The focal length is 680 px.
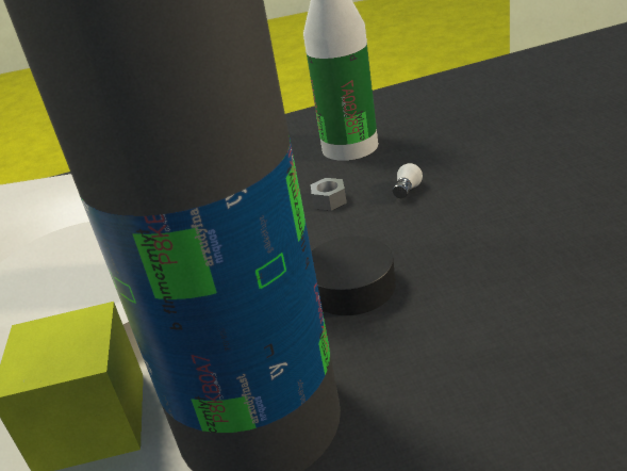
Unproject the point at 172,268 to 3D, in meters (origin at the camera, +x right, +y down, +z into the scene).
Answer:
(-0.053, 0.012, 0.253)

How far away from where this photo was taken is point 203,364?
0.280m

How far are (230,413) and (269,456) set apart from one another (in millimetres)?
34

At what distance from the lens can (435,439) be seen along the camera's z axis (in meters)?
0.334

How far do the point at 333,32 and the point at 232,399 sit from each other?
338 millimetres

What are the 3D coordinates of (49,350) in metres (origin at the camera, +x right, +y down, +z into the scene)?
(-0.135, 0.059, 0.343)

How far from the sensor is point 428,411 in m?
0.349

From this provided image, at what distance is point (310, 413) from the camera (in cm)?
31.7

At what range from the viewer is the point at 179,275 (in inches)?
10.02

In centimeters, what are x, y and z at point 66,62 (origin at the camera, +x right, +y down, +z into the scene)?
(-7.8, -5.5, 21.3)

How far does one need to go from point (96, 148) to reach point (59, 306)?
0.886 feet

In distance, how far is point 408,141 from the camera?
23.85 inches

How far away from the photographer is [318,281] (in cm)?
41.9

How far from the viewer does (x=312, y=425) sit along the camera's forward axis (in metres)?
0.321

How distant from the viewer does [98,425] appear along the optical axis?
1.114ft
